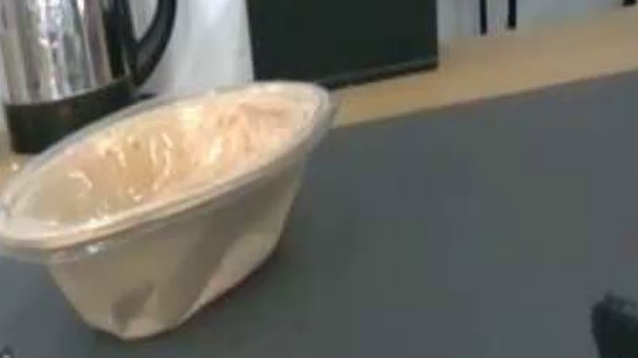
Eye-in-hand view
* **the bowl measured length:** 0.183 metres
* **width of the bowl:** 0.125 metres
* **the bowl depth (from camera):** 0.305 metres
